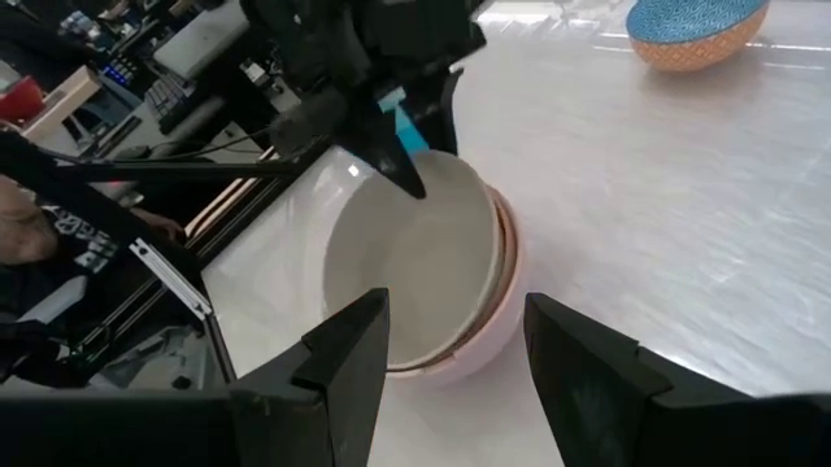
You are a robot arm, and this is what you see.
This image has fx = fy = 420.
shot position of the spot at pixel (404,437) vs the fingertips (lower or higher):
lower
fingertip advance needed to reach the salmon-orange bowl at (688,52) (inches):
13
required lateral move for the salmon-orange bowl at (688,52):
right
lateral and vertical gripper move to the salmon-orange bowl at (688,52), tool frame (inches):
9 right, 3 up
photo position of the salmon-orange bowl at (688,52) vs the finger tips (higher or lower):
higher
